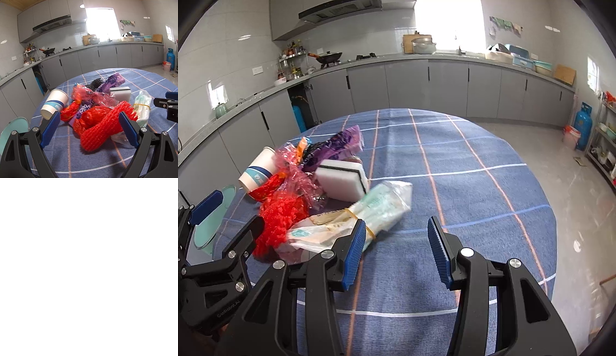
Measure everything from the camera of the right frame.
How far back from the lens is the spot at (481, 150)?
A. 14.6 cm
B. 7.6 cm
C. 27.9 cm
C. 27.9 cm

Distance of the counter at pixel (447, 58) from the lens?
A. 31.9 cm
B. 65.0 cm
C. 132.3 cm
C. 132.3 cm

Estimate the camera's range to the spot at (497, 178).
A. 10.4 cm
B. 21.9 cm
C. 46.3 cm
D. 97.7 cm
B. 21.9 cm

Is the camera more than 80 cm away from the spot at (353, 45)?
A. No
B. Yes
B. Yes

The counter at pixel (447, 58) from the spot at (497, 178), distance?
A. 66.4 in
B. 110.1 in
A. 66.4 in

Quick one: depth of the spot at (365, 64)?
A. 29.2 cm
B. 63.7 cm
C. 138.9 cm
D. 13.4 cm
C. 138.9 cm

